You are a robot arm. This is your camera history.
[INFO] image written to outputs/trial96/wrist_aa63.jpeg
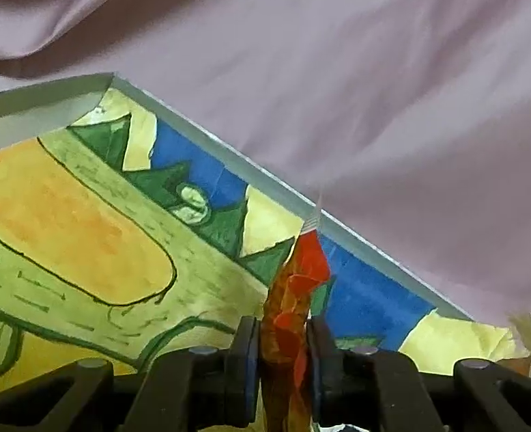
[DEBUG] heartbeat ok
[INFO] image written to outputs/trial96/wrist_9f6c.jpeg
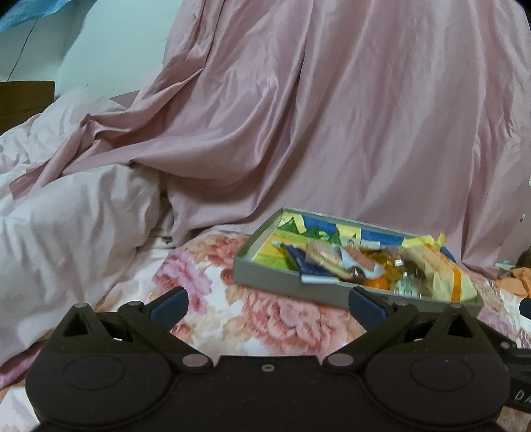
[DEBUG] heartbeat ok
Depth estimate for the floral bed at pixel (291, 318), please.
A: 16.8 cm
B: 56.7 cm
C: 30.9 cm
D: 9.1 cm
C
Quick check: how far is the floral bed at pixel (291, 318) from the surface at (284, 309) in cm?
1.5 cm
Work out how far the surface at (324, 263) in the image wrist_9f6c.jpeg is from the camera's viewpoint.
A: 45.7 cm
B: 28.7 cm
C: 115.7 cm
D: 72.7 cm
B
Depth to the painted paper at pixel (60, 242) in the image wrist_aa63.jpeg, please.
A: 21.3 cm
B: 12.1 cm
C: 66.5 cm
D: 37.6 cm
A
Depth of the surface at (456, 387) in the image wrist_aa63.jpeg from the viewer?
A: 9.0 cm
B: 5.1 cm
A
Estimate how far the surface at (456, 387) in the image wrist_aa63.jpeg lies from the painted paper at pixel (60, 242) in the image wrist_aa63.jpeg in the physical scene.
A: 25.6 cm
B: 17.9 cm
B
